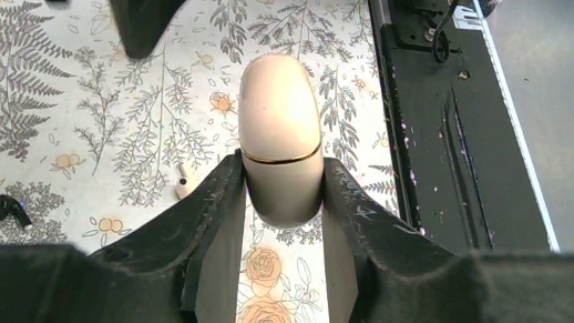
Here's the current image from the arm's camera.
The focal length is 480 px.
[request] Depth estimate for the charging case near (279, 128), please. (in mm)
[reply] About 124 mm
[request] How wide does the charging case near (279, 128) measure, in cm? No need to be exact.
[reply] About 2 cm
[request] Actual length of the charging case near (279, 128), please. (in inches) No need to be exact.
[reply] About 2 in
